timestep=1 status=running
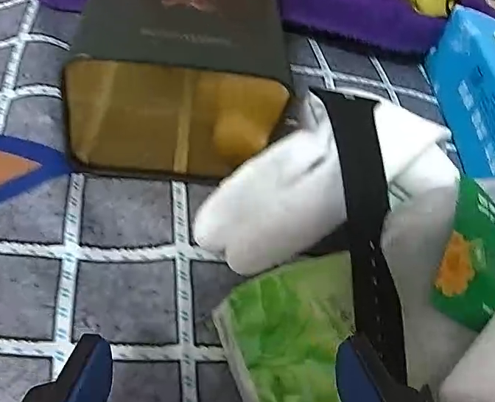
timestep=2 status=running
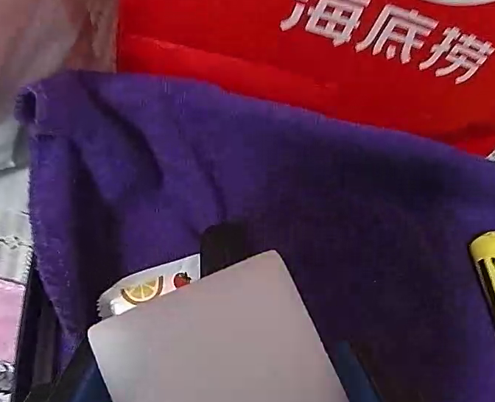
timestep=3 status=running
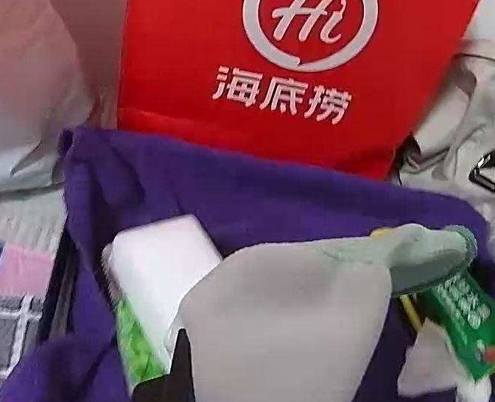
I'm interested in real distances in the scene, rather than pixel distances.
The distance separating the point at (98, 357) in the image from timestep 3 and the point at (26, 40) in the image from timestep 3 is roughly 7.3in.
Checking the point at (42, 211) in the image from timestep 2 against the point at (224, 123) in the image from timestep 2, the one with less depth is the point at (42, 211) in the image from timestep 2.
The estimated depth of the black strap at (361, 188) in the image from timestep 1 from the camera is 6.1in.
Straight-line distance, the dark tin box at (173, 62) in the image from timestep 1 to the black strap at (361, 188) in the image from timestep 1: 3.0in.
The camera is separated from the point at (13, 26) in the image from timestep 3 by 8.5in.
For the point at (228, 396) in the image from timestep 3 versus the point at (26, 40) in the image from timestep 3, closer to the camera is the point at (228, 396) in the image from timestep 3.
